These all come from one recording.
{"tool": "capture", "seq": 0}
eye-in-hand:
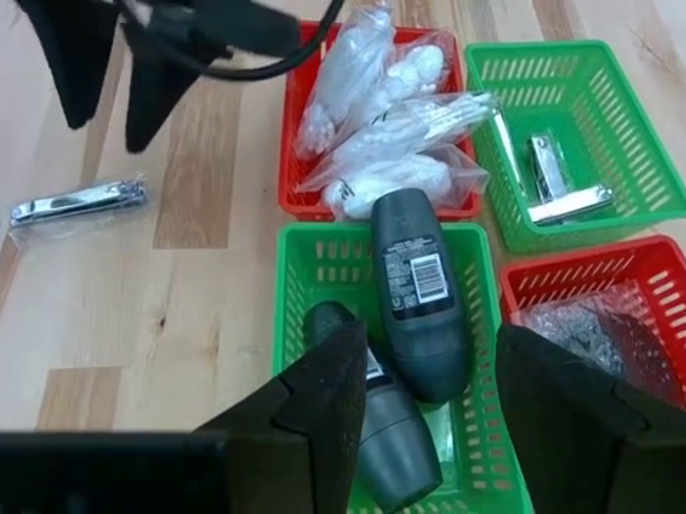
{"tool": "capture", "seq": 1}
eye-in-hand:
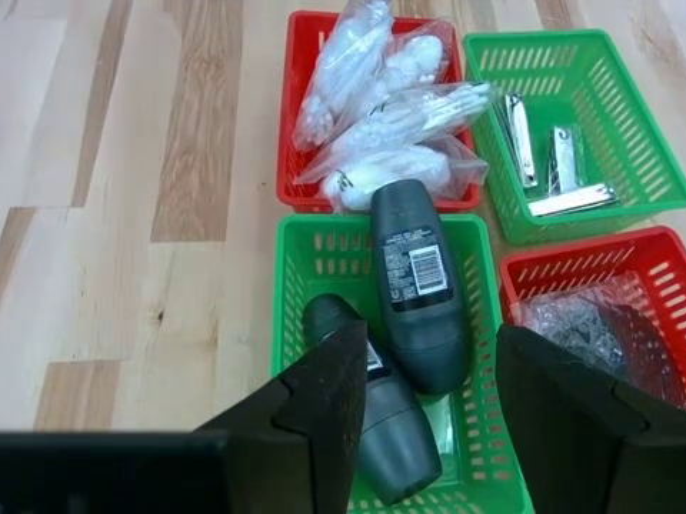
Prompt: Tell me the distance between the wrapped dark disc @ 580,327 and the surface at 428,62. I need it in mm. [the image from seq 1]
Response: 184 mm

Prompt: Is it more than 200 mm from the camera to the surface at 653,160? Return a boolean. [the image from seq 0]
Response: True

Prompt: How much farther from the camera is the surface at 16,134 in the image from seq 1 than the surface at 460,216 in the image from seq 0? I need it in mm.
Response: 81 mm

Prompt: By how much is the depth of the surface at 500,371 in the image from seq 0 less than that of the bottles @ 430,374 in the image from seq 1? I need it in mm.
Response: 138 mm

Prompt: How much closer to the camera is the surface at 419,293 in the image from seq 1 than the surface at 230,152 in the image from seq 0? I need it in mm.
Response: 116 mm

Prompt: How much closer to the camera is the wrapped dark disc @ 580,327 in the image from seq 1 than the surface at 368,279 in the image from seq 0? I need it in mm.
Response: 46 mm

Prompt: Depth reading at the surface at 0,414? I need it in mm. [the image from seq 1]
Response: 258 mm

